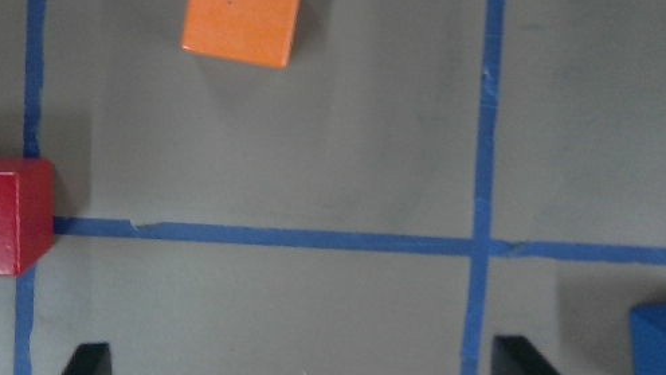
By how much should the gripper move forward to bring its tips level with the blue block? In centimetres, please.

16.0 centimetres from the fingertips.

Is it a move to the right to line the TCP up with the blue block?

yes

